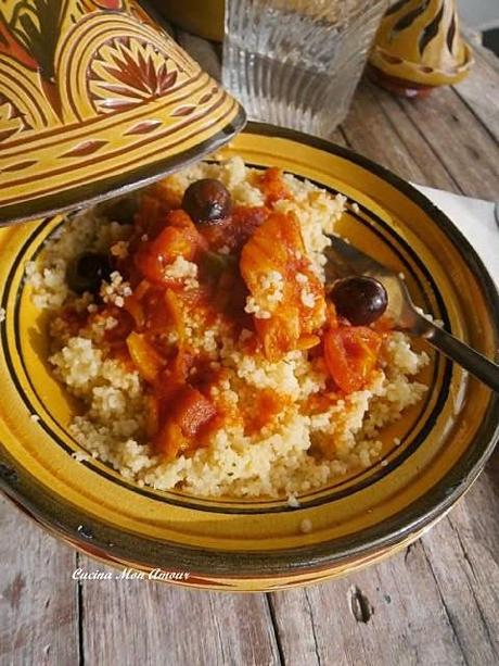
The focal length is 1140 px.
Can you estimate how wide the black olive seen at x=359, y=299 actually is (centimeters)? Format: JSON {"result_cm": 1.9}
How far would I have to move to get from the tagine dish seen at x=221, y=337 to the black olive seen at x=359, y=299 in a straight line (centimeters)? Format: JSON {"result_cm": 5.4}
